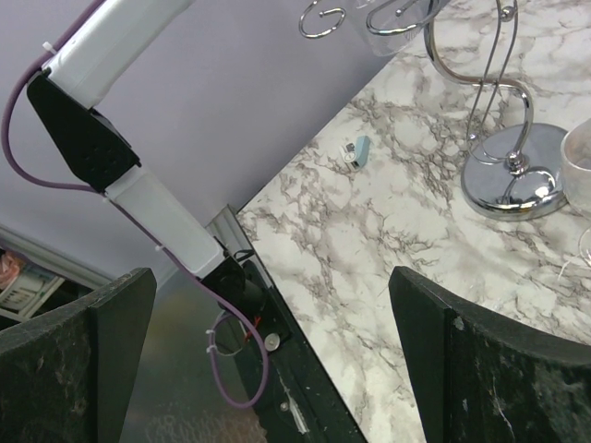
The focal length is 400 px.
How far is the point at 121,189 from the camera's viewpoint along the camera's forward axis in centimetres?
47.0

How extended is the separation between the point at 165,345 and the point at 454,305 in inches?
30.85

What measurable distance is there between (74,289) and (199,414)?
2.057 m

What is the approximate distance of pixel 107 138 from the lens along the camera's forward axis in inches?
17.13

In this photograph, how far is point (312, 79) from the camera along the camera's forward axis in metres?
0.836

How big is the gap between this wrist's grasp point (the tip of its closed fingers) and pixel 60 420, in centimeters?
8.0

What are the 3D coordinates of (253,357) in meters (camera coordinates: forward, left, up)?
(0.642, 0.068, -0.219)

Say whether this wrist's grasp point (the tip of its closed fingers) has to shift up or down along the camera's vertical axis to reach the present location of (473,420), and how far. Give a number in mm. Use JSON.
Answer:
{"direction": "down", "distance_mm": 22}

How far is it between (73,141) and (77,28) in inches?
4.52

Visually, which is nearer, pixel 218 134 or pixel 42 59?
pixel 42 59

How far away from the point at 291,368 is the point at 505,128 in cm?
46.0

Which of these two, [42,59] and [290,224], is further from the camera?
[290,224]

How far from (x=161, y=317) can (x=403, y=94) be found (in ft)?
2.185

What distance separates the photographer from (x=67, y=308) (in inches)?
3.94

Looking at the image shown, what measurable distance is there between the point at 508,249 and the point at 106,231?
73.1 cm

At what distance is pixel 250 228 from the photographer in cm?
82.3

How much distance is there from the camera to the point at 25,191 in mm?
713

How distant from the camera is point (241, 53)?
0.746m

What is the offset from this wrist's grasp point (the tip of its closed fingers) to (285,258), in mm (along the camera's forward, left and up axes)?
(571, 10, -47)

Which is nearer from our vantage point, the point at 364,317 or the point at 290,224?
the point at 364,317

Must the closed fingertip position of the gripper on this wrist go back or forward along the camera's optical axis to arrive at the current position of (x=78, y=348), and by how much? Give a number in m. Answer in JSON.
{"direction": "back", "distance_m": 0.055}

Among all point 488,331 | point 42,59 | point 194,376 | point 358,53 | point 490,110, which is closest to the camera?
point 488,331

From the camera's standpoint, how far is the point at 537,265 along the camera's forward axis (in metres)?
0.468

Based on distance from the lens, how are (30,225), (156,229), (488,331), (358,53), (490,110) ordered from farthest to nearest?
(358,53), (30,225), (490,110), (156,229), (488,331)

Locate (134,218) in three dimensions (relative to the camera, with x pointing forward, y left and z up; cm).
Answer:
(49.8, 20.2, 0.4)

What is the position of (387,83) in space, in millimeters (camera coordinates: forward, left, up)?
(802, -182, 275)

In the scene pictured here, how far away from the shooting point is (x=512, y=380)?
0.070 m
